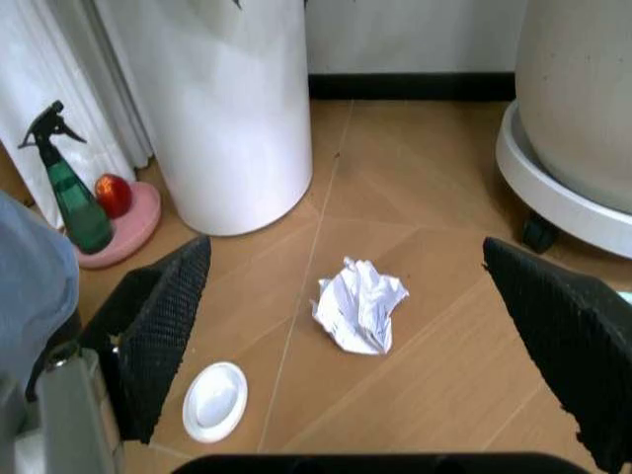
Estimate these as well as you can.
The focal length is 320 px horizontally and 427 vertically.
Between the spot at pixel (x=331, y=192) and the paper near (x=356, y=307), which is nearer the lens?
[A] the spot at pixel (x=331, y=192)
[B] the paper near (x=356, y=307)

B

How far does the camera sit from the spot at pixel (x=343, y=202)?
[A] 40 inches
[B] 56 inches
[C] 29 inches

C

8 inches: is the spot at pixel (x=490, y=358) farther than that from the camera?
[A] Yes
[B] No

A

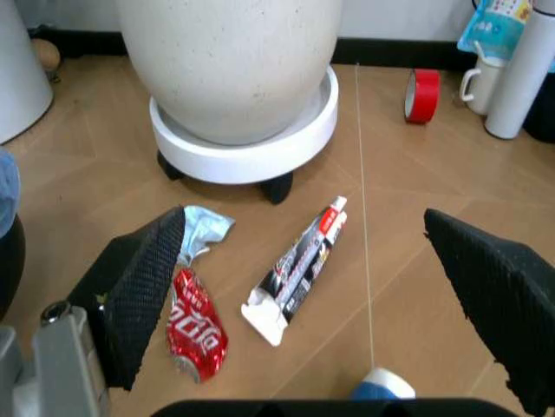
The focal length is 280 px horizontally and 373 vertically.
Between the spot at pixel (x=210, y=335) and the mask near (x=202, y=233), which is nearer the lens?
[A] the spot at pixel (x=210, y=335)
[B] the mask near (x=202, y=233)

A

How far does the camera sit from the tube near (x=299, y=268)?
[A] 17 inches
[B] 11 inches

A

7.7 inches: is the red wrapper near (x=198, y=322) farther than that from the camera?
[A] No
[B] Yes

B

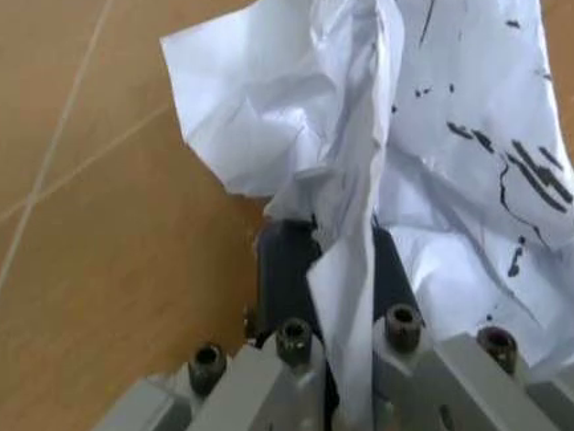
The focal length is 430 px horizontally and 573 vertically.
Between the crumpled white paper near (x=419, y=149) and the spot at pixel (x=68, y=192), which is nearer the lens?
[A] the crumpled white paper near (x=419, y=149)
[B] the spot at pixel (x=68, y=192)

A

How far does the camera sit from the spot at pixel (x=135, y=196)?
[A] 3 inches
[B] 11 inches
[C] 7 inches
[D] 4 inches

C

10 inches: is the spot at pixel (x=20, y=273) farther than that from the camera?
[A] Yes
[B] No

B

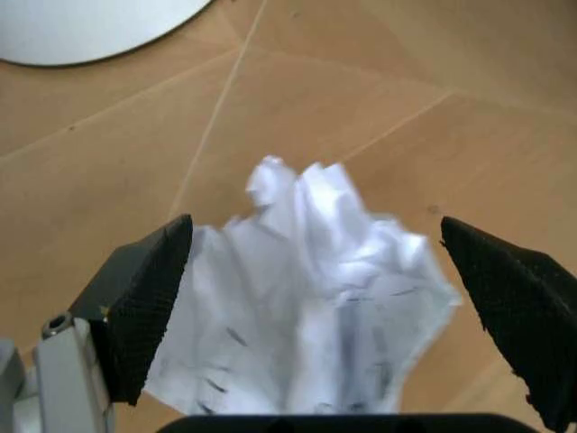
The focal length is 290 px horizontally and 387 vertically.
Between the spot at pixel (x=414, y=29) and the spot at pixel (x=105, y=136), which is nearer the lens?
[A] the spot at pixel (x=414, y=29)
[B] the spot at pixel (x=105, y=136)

B

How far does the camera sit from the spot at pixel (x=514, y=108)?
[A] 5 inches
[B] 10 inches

B

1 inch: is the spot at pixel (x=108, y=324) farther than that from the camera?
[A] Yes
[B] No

A

